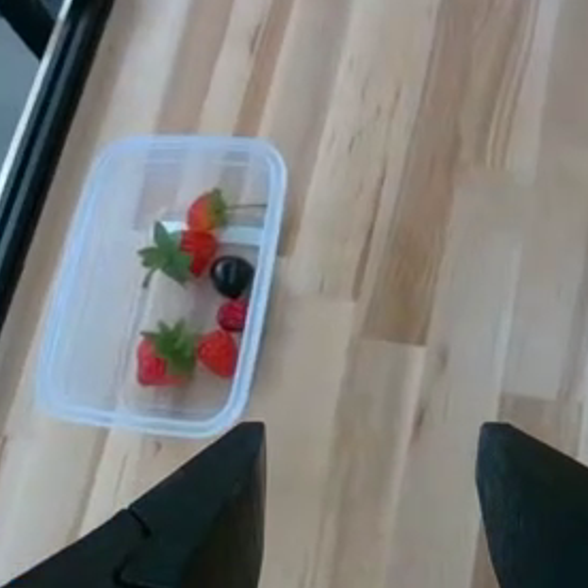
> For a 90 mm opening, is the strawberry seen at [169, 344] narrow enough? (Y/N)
Y
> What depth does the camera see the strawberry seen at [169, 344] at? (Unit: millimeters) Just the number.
417
